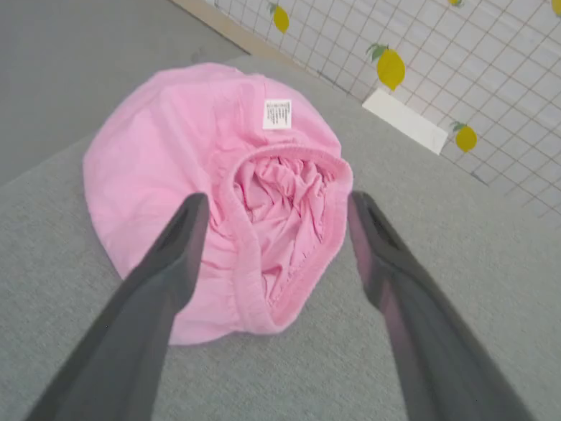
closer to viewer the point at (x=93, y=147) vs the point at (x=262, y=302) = point at (x=262, y=302)
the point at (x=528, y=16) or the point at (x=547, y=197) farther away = point at (x=547, y=197)
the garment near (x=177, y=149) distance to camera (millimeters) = 252
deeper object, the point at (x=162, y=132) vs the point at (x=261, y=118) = point at (x=261, y=118)
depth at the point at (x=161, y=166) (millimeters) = 246
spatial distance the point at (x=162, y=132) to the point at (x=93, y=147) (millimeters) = 52
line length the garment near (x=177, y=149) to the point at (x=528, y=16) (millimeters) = 742
